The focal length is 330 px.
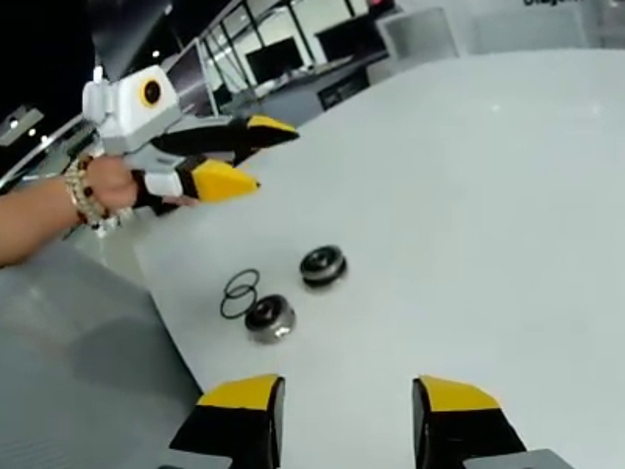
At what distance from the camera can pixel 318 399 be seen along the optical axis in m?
0.198

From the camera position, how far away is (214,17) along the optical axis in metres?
4.294

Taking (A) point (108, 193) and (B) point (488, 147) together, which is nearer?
(A) point (108, 193)

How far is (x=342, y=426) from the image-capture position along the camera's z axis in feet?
0.576

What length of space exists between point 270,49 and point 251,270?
113.52 inches

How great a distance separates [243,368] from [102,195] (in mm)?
214

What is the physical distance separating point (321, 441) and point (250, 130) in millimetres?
262

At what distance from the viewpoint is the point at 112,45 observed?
761mm

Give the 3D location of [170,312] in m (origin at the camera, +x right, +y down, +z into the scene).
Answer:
(-0.173, 0.095, 0.366)

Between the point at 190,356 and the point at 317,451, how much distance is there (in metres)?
0.168

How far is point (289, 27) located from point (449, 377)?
4.778 m

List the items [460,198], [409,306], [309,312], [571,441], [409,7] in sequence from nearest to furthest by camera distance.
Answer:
[571,441]
[409,306]
[309,312]
[460,198]
[409,7]

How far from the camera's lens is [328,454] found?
16.2cm

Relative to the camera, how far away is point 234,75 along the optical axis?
16.463 feet

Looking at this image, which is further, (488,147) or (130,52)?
(130,52)

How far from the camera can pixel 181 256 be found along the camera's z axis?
48.9 cm

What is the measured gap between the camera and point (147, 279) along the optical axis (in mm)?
476

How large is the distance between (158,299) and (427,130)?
486mm

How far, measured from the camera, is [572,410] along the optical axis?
11.3 cm

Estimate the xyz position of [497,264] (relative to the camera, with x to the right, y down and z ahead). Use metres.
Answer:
(0.140, 0.024, 0.222)

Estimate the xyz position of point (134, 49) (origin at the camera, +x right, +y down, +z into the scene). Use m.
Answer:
(-0.498, -0.487, 0.694)

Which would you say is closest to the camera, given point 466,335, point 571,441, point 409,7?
point 571,441

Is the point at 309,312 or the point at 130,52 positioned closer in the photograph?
the point at 309,312
